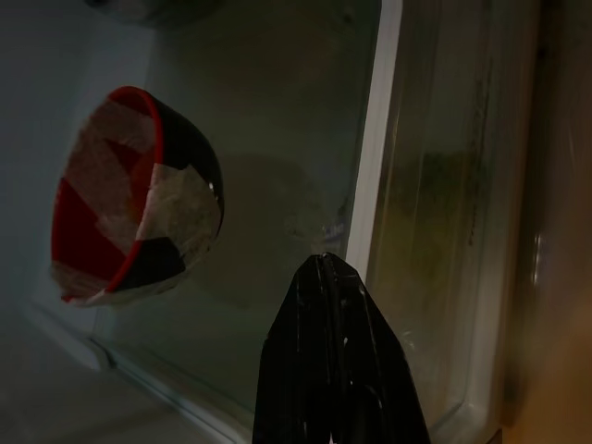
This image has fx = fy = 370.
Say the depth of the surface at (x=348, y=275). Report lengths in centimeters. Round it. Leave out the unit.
9
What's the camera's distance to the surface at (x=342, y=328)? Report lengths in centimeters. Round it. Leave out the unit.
7
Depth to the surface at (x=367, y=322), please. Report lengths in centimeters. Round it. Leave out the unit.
7
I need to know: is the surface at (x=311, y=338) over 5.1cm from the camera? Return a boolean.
true
